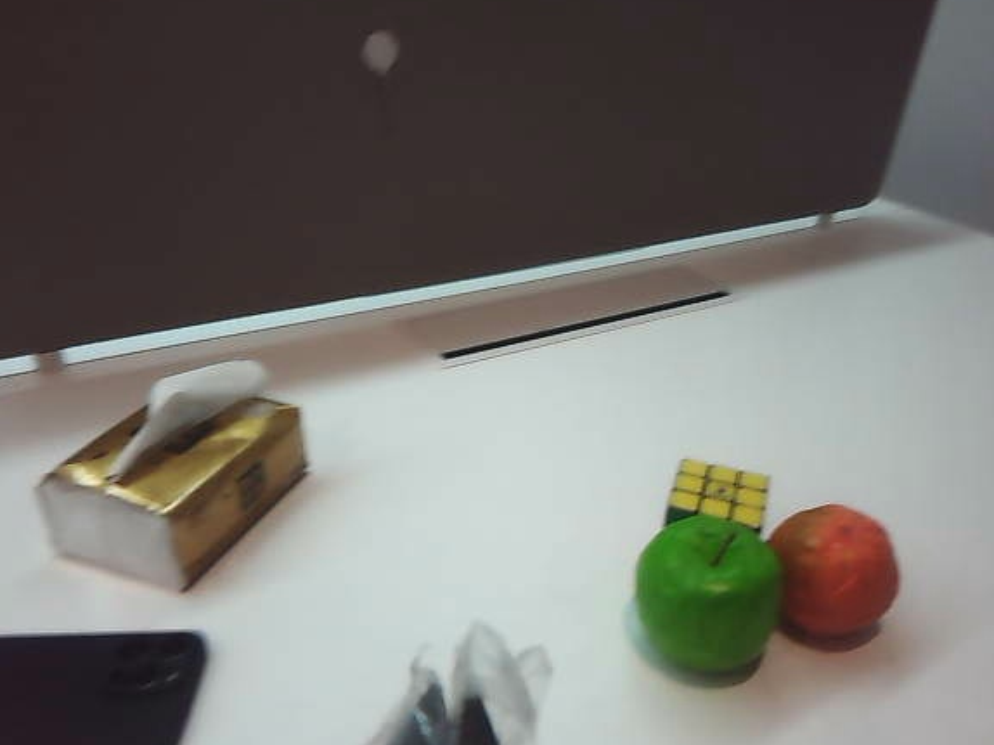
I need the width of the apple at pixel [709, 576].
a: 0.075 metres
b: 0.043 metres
a
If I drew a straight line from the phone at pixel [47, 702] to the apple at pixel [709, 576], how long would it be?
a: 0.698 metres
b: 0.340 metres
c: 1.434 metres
b
